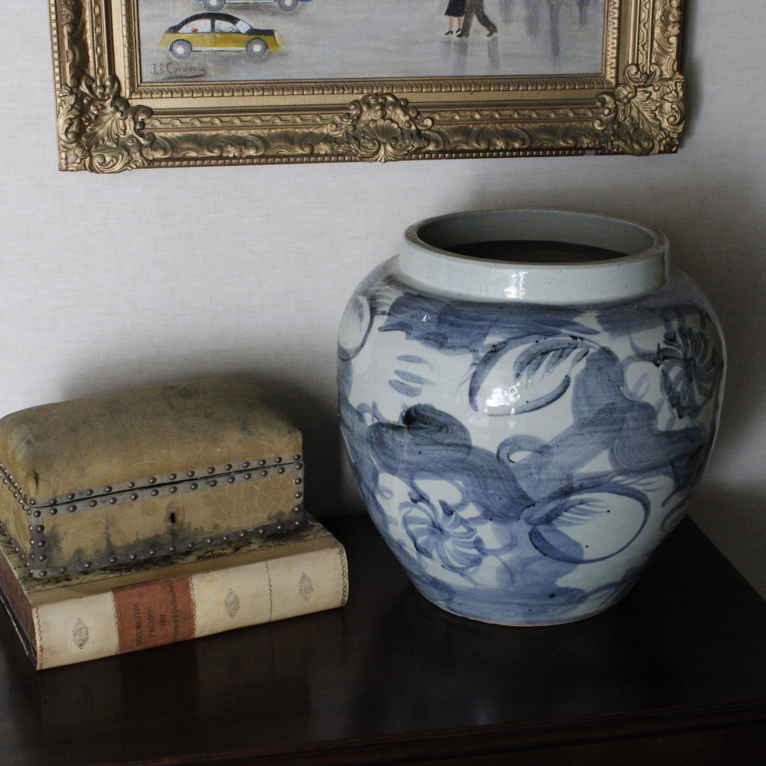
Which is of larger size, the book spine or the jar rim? The book spine.
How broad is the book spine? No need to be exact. 49mm.
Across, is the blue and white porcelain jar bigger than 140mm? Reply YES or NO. YES.
